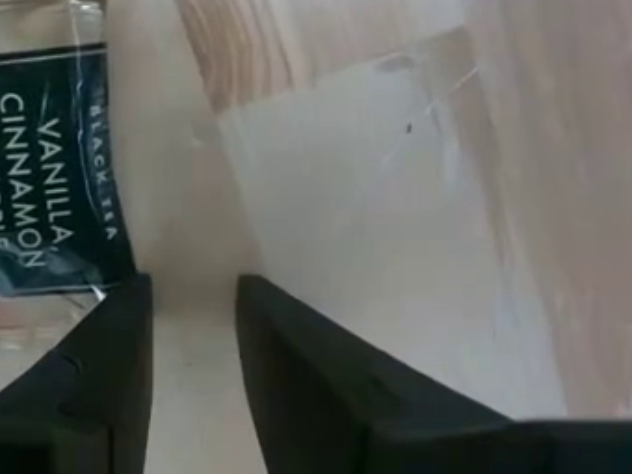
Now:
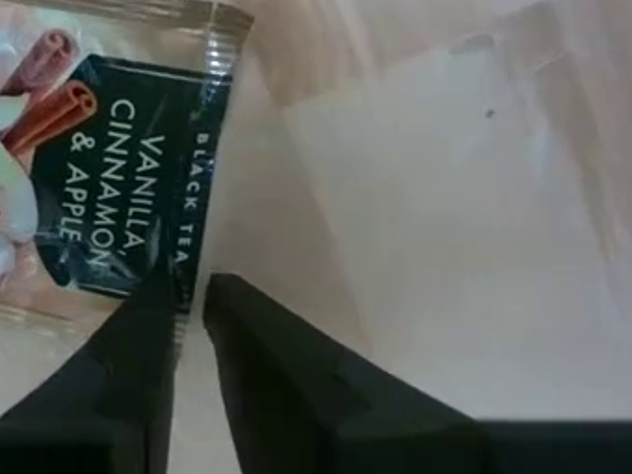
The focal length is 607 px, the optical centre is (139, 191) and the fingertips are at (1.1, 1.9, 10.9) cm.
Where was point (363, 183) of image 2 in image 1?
[294, 184]
